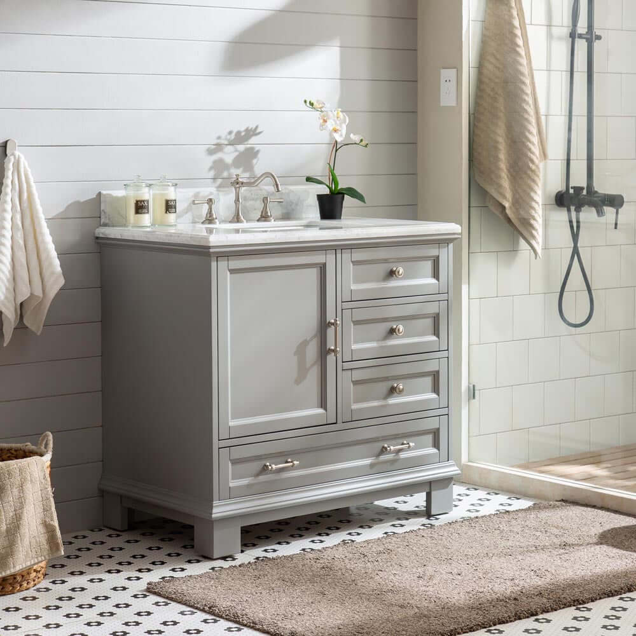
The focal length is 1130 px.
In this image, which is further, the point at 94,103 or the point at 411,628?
the point at 94,103

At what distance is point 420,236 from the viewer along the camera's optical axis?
338cm

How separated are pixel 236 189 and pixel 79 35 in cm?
66

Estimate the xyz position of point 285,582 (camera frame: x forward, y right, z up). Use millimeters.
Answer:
(2854, -83, -669)

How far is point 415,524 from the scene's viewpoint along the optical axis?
3.44 meters

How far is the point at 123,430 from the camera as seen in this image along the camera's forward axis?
3.35m

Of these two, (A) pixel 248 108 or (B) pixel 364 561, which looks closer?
(B) pixel 364 561

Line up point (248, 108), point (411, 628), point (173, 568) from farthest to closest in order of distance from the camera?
point (248, 108) > point (173, 568) > point (411, 628)

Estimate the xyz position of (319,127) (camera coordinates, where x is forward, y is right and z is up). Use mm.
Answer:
(3771, 5, 636)

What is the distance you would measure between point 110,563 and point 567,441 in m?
1.53

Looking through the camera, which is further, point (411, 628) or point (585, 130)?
point (585, 130)

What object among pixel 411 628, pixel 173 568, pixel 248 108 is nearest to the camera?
pixel 411 628

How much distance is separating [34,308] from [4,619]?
93 cm

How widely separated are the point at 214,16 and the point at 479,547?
71.5 inches

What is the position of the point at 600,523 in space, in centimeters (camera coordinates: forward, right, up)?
(337, 84, -61)

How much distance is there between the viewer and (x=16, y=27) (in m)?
3.20

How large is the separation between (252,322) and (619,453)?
1.26 meters

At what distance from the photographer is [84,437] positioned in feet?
11.2

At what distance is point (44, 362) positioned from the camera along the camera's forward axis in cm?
332

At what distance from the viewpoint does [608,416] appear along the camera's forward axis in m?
3.52

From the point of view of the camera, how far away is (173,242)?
10.1 ft

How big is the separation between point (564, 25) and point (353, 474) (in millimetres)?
1549

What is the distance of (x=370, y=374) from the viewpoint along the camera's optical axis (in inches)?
131
